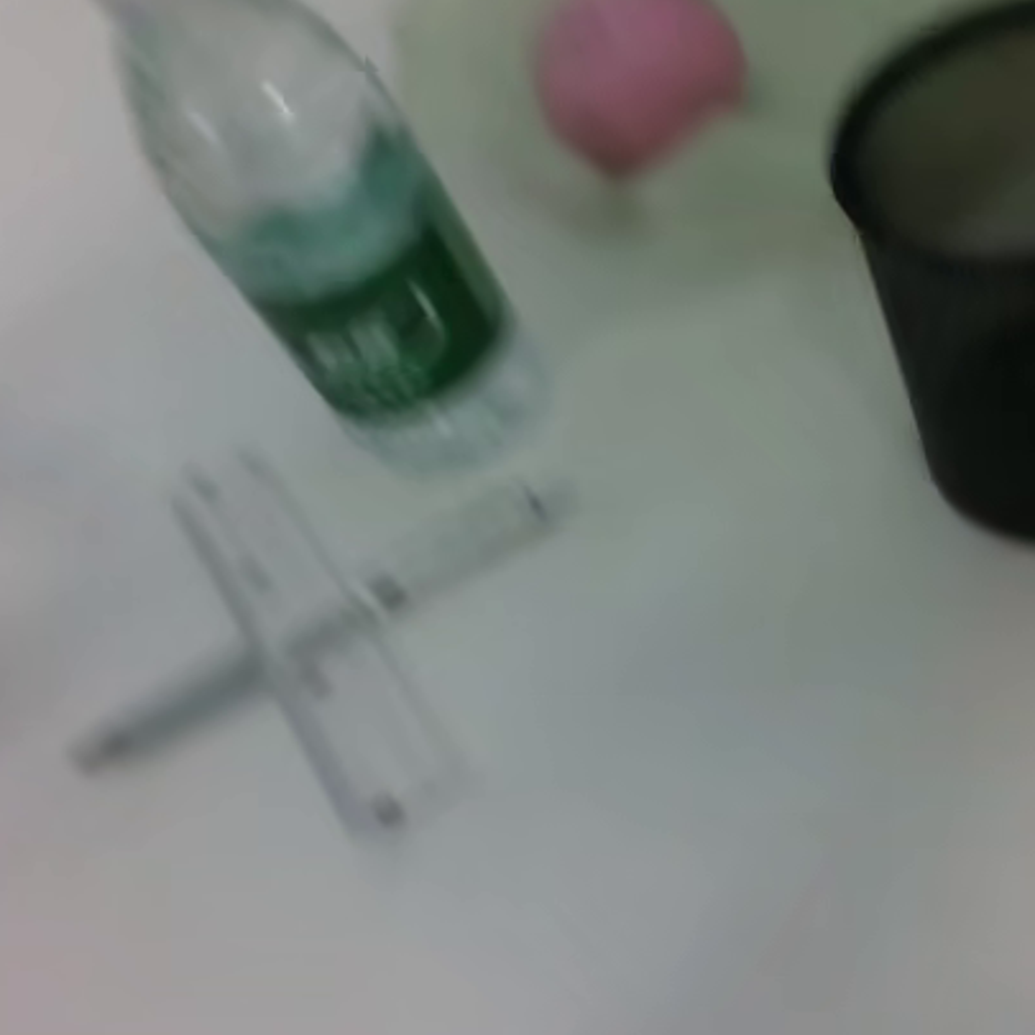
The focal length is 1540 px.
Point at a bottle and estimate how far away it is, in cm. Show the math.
Location: (279, 149)
Edge pixels: (199, 241), (395, 110)
Size in pixels = √((395 − 199)² + (241 − 110)²) = 236 px
True size ≈ 5.7 cm
Distance from the camera = focal length × true size ÷ size in pixels = 1540 × 5.7 ÷ 236 = 37.2 cm
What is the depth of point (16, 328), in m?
0.56
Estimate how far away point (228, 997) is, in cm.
36.3
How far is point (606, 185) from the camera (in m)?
0.44
